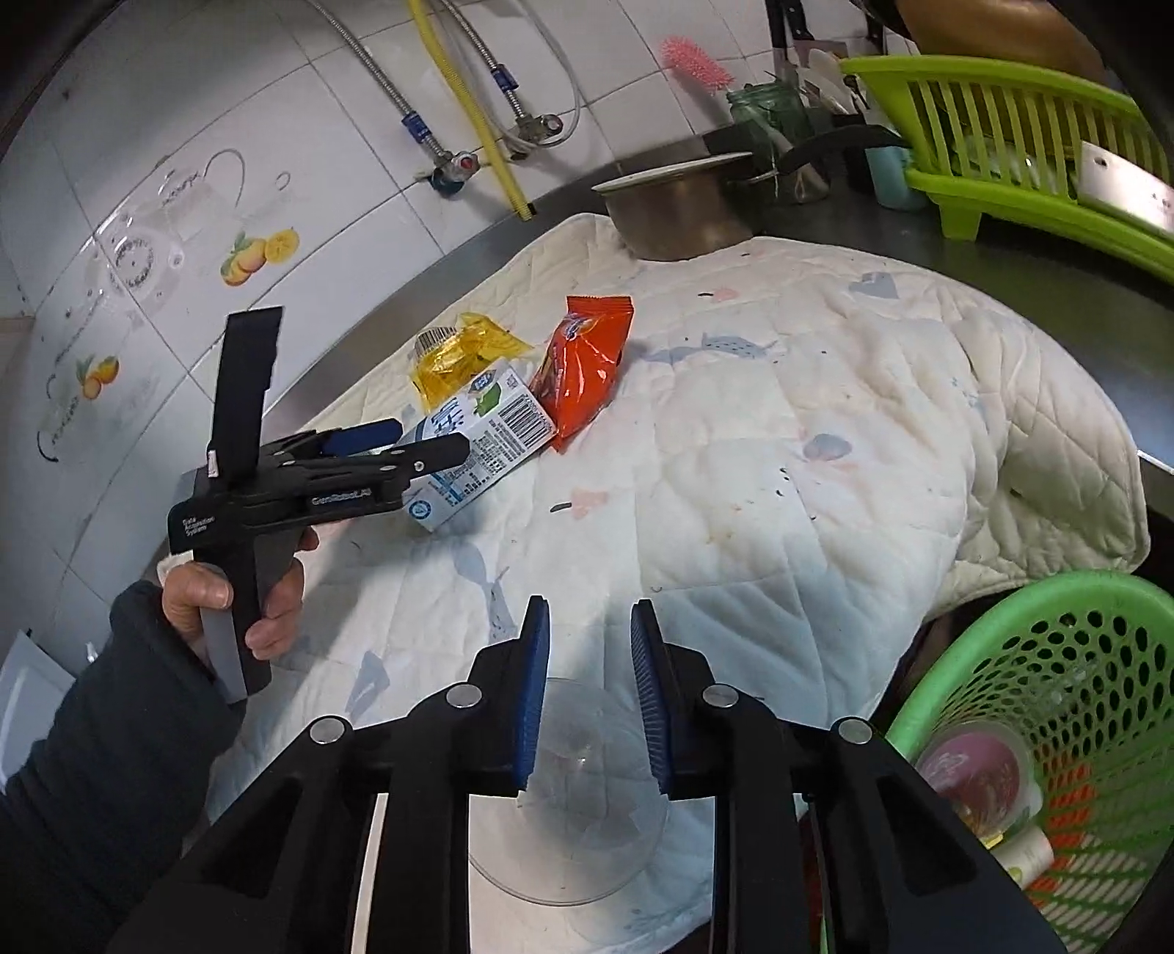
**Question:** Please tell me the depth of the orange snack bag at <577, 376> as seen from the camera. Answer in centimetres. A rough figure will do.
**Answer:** About 27 centimetres from the camera.

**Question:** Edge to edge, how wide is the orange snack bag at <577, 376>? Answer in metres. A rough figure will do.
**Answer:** The orange snack bag at <577, 376>: about 0.05 metres.

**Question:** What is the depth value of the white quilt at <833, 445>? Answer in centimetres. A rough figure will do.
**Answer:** Estimated at 18 centimetres.

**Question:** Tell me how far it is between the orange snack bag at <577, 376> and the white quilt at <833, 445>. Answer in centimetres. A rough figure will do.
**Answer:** It's about 16 centimetres.

